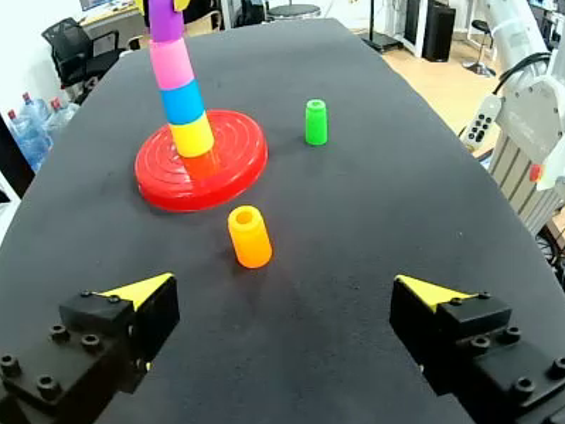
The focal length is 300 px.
the orange cylinder near 251,243_width (mm)	29
distance from camera to the orange cylinder near 251,243 (mm)	236
